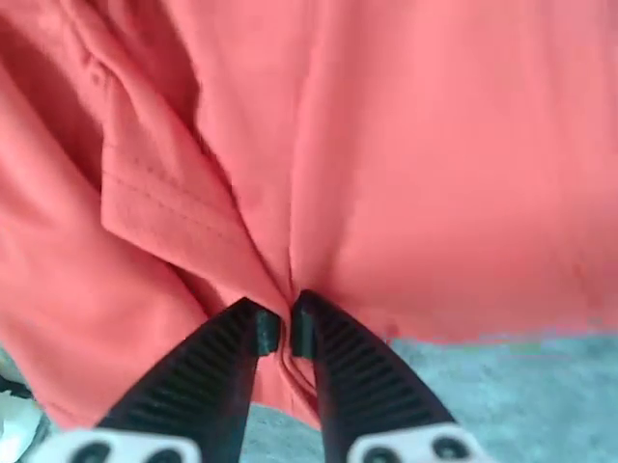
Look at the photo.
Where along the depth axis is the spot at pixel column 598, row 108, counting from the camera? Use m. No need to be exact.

Roughly 0.10 m from the viewpoint.

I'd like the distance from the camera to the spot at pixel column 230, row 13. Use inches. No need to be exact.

4 in or so.

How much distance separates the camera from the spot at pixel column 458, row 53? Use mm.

I'd say 97 mm.

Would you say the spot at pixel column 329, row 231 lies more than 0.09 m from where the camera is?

yes

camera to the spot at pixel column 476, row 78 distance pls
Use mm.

Estimated at 99 mm.

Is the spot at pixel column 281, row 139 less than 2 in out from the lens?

no

